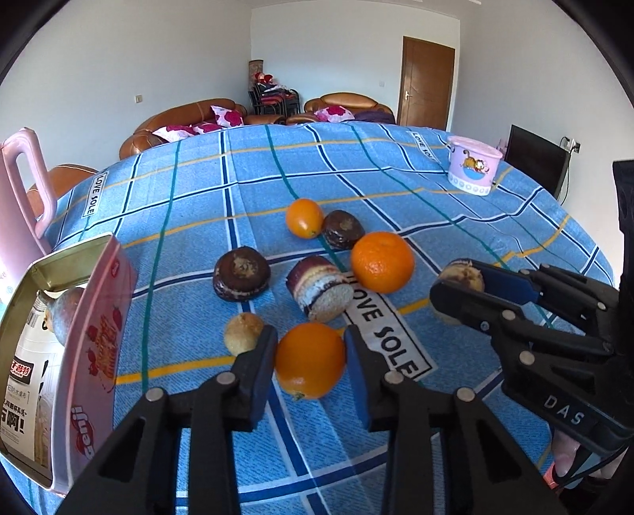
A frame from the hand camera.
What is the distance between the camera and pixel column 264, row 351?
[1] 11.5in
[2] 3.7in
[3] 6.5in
[2]
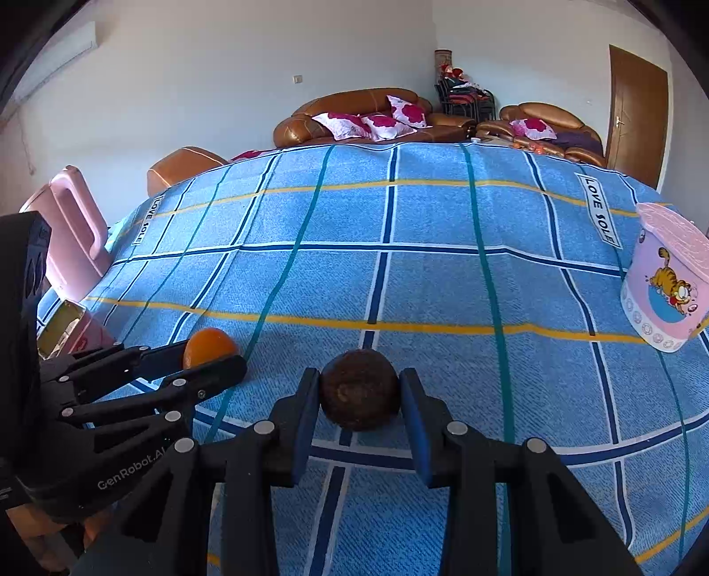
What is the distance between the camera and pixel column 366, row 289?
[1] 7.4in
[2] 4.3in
[1]
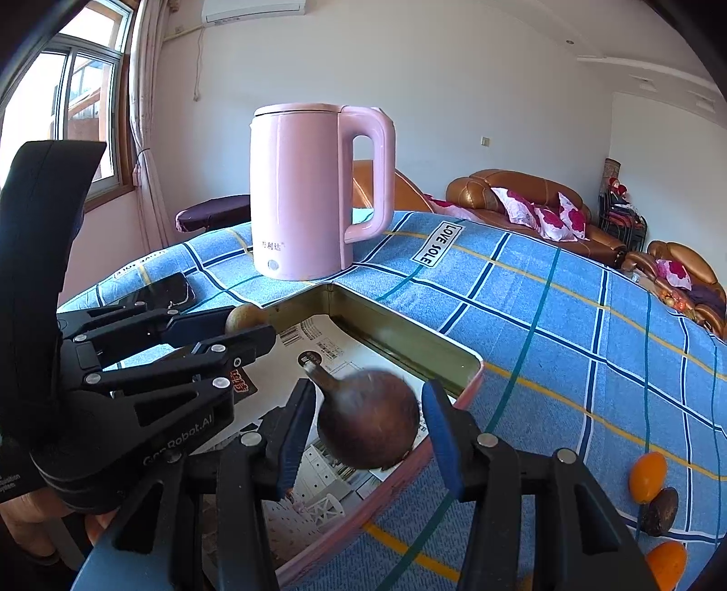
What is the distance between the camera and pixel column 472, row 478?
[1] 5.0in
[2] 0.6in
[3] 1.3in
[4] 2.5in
[4]
